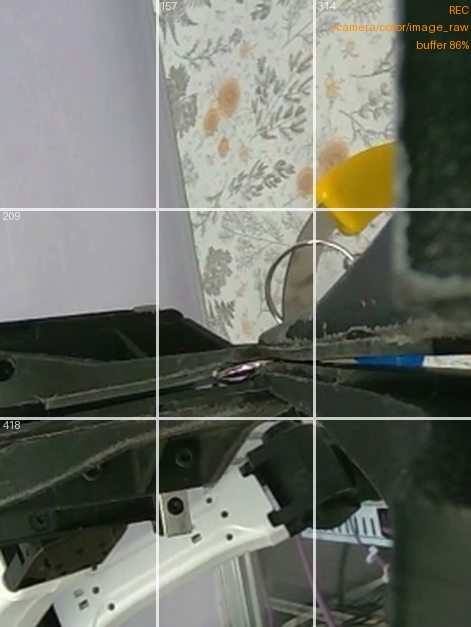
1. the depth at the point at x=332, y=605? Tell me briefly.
72.8 cm or so.
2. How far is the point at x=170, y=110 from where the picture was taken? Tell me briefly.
88.0 cm.
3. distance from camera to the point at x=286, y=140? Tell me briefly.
Depth: 71.8 cm.
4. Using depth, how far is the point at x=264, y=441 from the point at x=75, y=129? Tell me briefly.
Estimated: 50.5 cm.
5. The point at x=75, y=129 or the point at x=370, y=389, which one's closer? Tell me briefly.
That's the point at x=370, y=389.
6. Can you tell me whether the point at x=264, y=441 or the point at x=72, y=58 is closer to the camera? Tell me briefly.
The point at x=264, y=441 sits closer.
